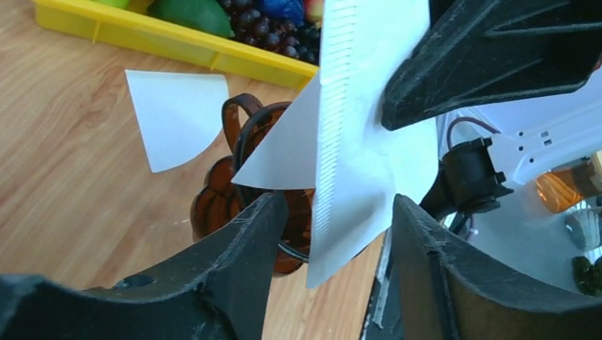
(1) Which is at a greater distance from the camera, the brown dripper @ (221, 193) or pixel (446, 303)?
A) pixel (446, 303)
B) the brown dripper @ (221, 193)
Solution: B) the brown dripper @ (221, 193)
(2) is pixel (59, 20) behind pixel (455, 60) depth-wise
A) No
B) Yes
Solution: B) Yes
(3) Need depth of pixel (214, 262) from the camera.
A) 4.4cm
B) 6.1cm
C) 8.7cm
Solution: C) 8.7cm
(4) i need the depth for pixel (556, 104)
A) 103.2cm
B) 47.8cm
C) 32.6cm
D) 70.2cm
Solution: D) 70.2cm
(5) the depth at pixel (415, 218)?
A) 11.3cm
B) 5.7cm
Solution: A) 11.3cm
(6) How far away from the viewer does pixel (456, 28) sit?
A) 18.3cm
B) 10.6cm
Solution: B) 10.6cm
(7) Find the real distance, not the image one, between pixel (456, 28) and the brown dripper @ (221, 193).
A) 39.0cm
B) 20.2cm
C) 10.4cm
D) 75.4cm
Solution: B) 20.2cm
